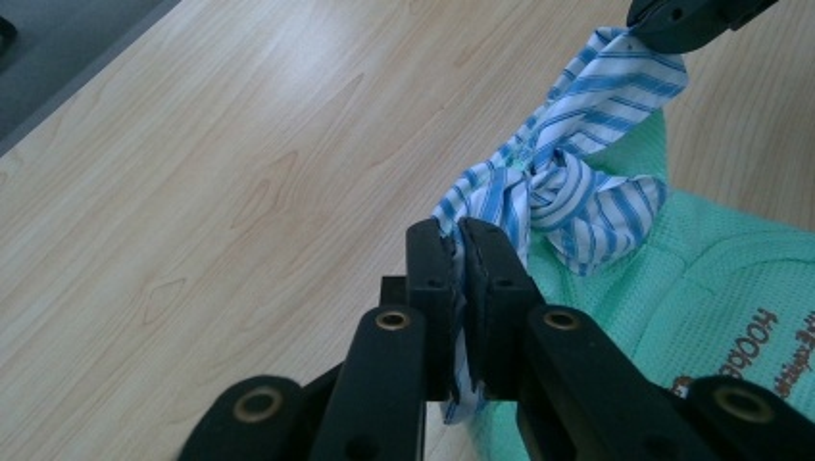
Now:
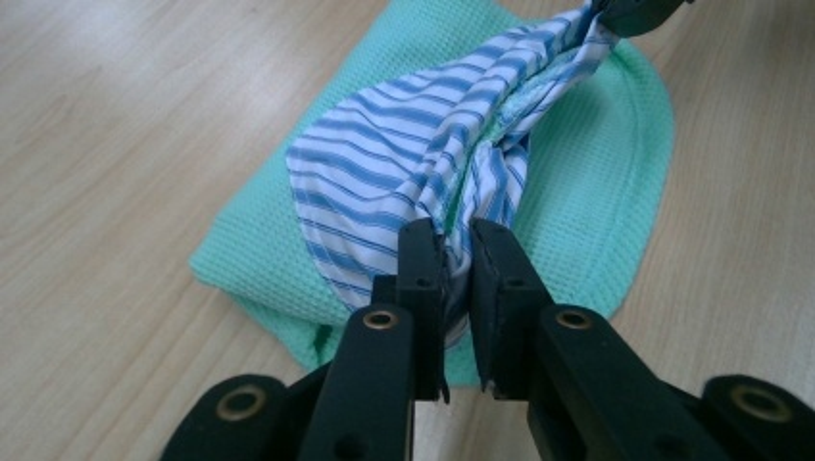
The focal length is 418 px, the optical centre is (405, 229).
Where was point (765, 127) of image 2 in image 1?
out of view
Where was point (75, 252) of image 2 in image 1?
[312, 357]
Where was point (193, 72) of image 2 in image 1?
[391, 172]
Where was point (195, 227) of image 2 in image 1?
hidden
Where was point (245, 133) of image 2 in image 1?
hidden
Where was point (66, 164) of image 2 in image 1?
[284, 259]
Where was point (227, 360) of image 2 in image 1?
out of view
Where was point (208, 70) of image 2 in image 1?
[406, 173]
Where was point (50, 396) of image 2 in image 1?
out of view
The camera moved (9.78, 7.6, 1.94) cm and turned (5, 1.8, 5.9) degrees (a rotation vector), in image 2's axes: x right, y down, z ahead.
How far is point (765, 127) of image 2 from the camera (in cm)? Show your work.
Match in image 1: out of view, so can't triangulate
Estimated depth ≈ 16.2 cm
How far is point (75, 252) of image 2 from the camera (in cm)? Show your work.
Match in image 1: (312, 357)
Lens distortion: small
Corrected for the turn = (312, 357) rotated by (-5, -1.8, -5.9) degrees = (311, 409)
Disparity in x = 311 − 75 = 236 px
Pixels from centre = 311 − 405 = -94 px
Depth = (focal length × move right − pixels from centre × move ahead) / disparity = (418 × 9.78 − (-94) × 1.94) / 236 = (4088.04 − (-182.36)) / 236 = 4270.4 / 236 = 18.1 cm
